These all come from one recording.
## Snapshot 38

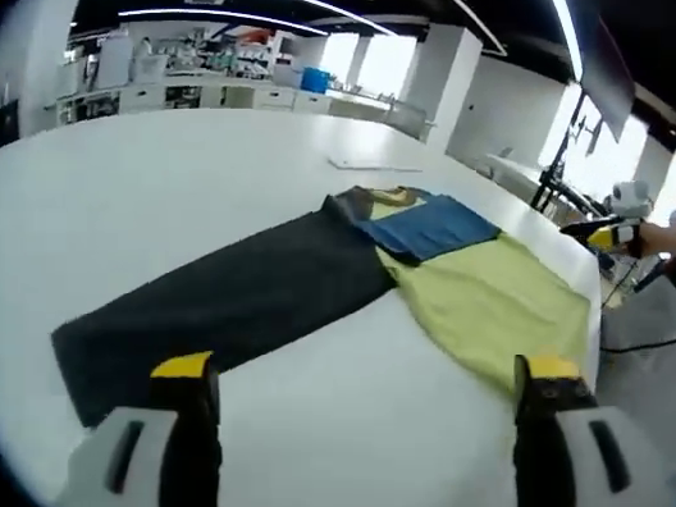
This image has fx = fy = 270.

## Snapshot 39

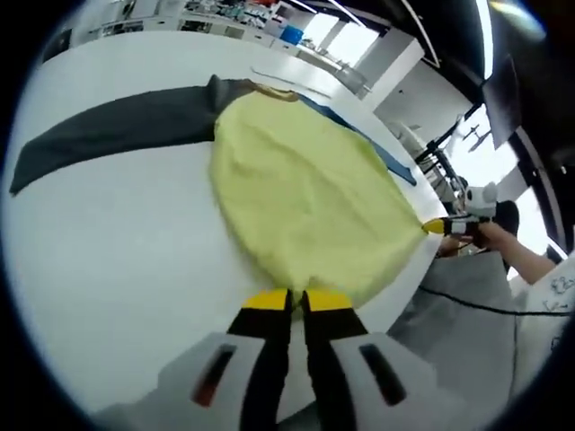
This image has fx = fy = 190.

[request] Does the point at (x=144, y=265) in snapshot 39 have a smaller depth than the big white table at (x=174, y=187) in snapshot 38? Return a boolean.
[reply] true
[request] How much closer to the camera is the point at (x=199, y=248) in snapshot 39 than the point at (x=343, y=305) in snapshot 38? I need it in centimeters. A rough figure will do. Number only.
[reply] 11
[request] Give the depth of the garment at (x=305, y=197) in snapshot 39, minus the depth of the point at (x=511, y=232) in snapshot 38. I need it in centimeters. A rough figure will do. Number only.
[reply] -30
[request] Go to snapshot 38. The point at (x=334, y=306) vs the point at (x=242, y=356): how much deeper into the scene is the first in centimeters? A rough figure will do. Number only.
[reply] 6
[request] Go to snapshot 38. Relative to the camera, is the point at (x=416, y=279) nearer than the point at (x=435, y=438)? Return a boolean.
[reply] false
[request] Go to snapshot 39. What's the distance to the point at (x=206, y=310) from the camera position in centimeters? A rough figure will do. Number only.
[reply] 11
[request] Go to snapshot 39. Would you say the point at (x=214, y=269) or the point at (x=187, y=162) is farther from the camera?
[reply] point at (x=187, y=162)
